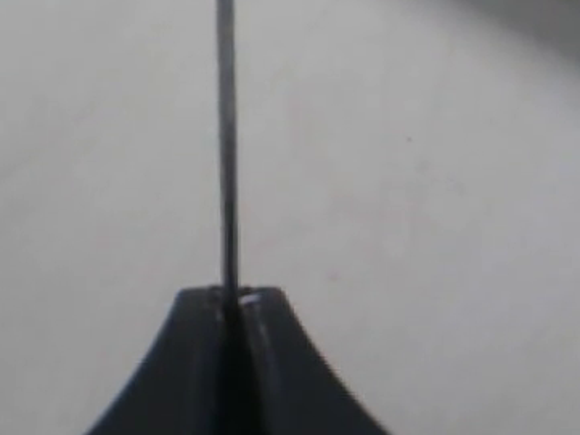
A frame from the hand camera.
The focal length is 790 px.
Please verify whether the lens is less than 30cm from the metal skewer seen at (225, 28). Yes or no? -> yes
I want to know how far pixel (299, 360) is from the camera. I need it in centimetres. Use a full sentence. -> Pixel (299, 360) lies at roughly 9.5cm from the camera.
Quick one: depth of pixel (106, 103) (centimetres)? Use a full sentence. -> Looking through the camera, pixel (106, 103) is about 20.9cm away.
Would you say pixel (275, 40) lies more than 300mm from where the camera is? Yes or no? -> no
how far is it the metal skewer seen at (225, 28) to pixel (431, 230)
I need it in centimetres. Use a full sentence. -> Measured point to point, the metal skewer seen at (225, 28) and pixel (431, 230) are 7.5cm apart.
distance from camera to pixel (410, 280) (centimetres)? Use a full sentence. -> The camera is separated from pixel (410, 280) by 17.5cm.
